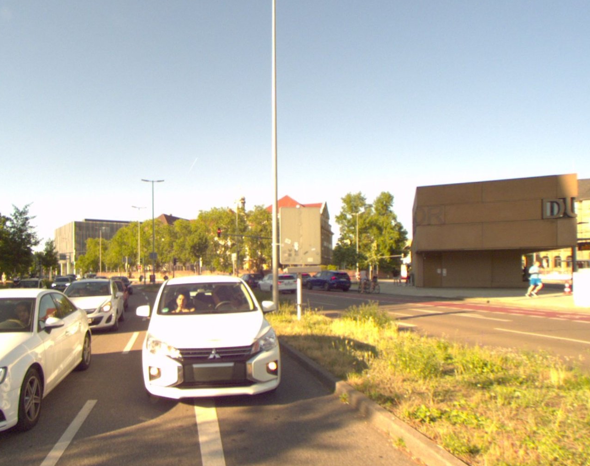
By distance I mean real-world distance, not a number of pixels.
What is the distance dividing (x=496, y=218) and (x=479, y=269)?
5.02 m

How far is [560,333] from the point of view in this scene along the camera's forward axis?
40.0 ft

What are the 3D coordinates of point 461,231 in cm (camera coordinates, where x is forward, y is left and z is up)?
(3315, -1106, -13)

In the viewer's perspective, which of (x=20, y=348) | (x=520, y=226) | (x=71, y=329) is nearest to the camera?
(x=20, y=348)

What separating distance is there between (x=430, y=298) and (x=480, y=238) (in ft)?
29.8

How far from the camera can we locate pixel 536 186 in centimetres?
3255

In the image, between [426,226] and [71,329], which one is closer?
[71,329]

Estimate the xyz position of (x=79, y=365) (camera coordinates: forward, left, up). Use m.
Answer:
(5.69, 3.28, -2.01)

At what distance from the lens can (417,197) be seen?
34.0 m

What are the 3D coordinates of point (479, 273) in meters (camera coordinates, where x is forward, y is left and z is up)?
(36.03, -13.38, -3.29)

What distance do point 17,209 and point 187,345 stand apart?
3199 centimetres

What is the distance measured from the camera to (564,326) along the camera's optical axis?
44.6 ft

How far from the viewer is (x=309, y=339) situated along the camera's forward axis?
9182 millimetres

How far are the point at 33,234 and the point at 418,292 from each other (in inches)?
1157

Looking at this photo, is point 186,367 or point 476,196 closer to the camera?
point 186,367

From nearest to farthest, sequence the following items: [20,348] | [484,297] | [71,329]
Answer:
1. [20,348]
2. [71,329]
3. [484,297]

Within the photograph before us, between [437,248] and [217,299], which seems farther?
[437,248]

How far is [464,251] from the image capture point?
36332mm

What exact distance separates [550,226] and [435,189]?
23.5 feet

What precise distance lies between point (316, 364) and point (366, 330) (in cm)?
312

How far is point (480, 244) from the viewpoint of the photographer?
32848 mm

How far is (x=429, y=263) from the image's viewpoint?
121 feet

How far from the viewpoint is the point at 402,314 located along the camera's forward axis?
1702 cm
